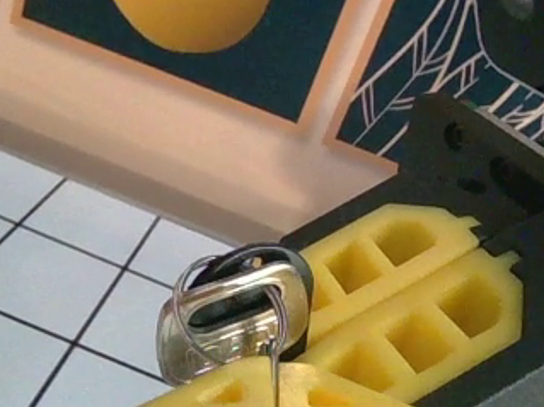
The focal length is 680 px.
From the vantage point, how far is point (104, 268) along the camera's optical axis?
0.577 metres

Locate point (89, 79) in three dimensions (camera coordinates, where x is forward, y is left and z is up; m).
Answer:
(0.705, 0.193, 0.132)

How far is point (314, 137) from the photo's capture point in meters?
0.694

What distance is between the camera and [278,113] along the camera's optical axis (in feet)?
2.261

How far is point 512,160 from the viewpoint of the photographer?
0.145m

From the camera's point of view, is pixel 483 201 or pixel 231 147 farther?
pixel 231 147

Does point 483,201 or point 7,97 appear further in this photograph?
point 7,97

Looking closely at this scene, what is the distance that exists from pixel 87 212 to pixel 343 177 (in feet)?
0.859

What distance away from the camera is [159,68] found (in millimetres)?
688

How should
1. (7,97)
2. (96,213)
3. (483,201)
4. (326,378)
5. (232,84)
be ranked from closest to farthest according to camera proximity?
(326,378) < (483,201) < (96,213) < (232,84) < (7,97)

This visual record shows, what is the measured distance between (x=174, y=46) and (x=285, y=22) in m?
0.117

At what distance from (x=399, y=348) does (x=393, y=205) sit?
31mm

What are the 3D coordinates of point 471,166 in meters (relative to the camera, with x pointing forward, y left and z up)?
(0.156, -0.046, 0.009)

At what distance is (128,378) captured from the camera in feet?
1.601

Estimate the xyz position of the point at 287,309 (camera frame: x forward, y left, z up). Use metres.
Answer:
(0.110, -0.002, -0.017)

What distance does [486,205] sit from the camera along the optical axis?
0.139 m

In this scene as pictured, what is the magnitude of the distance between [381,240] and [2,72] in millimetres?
677

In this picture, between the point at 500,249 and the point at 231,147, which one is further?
the point at 231,147

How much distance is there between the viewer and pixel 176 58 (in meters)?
0.679

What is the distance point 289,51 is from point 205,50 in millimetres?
85

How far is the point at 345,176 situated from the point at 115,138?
25.2 centimetres

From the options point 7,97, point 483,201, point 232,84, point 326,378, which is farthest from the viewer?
point 7,97

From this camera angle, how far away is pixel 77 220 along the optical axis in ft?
2.023
